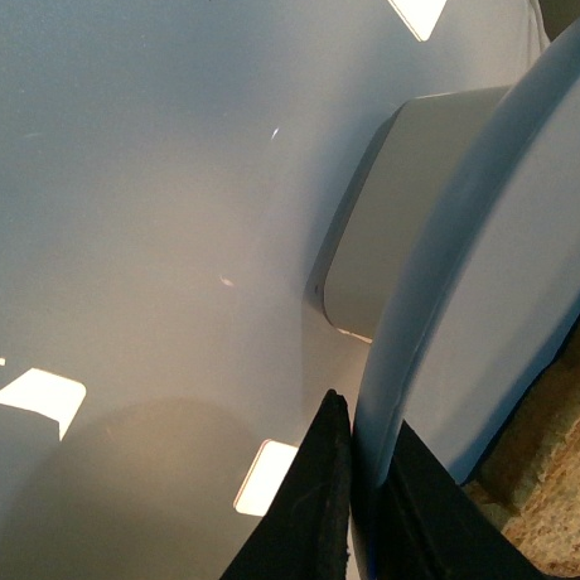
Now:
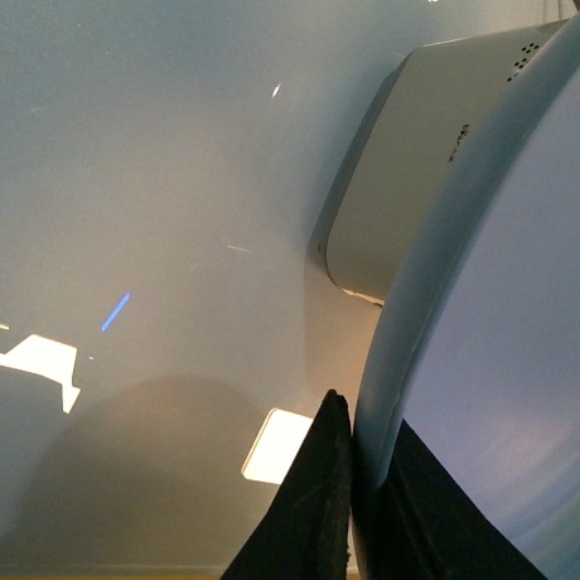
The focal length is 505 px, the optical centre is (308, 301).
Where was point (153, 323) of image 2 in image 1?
[150, 359]
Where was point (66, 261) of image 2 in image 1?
[68, 297]
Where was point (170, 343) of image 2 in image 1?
[167, 379]
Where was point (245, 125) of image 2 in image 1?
[245, 169]
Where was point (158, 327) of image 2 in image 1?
[155, 363]
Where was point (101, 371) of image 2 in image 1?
[97, 406]
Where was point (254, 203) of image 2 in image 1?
[252, 243]
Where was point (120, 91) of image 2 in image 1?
[128, 136]
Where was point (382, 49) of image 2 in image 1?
[377, 100]
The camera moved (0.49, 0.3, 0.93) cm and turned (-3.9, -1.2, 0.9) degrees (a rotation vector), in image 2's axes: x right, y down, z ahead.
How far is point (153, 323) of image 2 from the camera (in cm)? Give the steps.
In image 1: (150, 359)
Lens distortion: small
Corrected for the turn = (150, 359) rotated by (3.9, 1.2, -0.9) degrees = (163, 326)
Shift in x = 163 - 153 = 10 px
Pixels from centre = 163 - 308 = -145 px
Depth = (focal length * move right - pixels from centre * move ahead) / shift = (505 * 0.49 - (-145) * 0.93) / 10 = (247.45 - (-134.85)) / 10 = 382.3 / 10 = 38.2 cm
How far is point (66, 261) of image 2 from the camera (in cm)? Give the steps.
In image 1: (68, 297)
Lens distortion: small
Corrected for the turn = (68, 297) rotated by (3.9, 1.2, -0.9) degrees = (80, 266)
Shift in x = 80 - 66 = 14 px
Pixels from centre = 80 - 308 = -228 px
Depth = (focal length * move right - pixels from centre * move ahead) / shift = (505 * 0.49 - (-228) * 0.93) / 14 = (247.45 - (-212.04)) / 14 = 459.49 / 14 = 32.8 cm
